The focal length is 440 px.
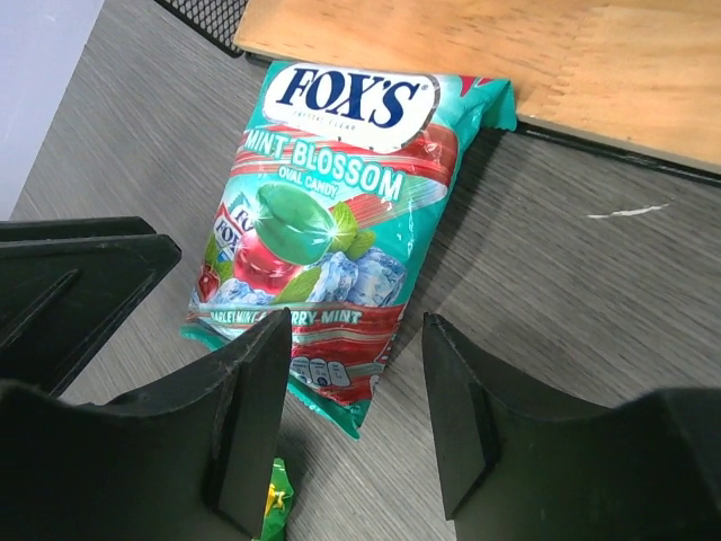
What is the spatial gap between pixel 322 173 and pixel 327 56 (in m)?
0.07

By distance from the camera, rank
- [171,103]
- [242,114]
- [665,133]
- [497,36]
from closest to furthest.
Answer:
[665,133]
[497,36]
[242,114]
[171,103]

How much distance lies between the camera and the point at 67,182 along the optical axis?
14.18 inches

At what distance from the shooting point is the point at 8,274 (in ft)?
0.47

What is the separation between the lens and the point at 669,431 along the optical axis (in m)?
0.03

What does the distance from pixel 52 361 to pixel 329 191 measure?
4.71 inches

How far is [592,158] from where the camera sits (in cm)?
15.6

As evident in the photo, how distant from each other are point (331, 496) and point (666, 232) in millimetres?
168

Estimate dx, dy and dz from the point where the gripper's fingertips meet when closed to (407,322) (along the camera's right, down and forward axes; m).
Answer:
(0.022, 0.004, 0.037)

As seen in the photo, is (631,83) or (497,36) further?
(497,36)

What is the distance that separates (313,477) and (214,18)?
27.0cm

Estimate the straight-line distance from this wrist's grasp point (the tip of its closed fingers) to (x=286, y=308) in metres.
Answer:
0.03

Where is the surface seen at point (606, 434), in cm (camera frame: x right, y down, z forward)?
(2.4, 1.6, 4.2)

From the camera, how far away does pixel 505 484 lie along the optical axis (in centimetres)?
6.3

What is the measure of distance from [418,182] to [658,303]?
0.09 metres

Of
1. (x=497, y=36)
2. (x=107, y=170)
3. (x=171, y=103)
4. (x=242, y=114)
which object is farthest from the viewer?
(x=107, y=170)

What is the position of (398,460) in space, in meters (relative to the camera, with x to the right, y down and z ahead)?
(0.015, 0.079, 0.181)

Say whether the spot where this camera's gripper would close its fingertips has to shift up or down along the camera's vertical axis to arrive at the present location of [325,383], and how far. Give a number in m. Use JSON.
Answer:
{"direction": "down", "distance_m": 0.024}

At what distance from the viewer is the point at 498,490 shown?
0.07 meters

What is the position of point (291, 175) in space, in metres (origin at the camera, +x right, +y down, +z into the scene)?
(-0.031, -0.041, 0.193)

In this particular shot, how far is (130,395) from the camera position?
0.08m

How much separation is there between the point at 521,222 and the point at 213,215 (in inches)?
6.88

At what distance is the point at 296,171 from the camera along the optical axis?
0.19 meters

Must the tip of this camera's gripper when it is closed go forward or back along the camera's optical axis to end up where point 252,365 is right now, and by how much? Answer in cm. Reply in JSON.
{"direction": "back", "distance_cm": 5.3}

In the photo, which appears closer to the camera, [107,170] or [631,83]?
[631,83]

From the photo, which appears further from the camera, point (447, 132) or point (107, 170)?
point (107, 170)

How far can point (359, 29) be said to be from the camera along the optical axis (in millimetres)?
196
